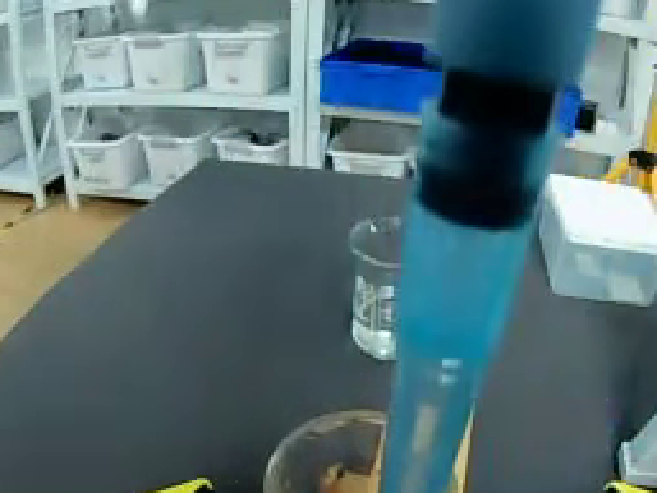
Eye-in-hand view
farther of the spot at pixel (382,287) and the white box at (619,238):
The white box at (619,238)
range the spot at pixel (382,287) to the white box at (619,238):
216 millimeters
deeper of the spot at pixel (591,484) and the spot at pixel (67,351):
The spot at pixel (67,351)
the spot at pixel (300,353) depth (from camera):
380 millimeters
range to the spot at pixel (98,422):
320 millimeters
farther from viewpoint the spot at pixel (354,72) vs the spot at pixel (476,427):
The spot at pixel (354,72)
the spot at pixel (354,72) distance from the spot at pixel (476,427):
1525 millimeters
measured distance the spot at pixel (591,484) to the spot at pixel (300,353):
216 millimeters
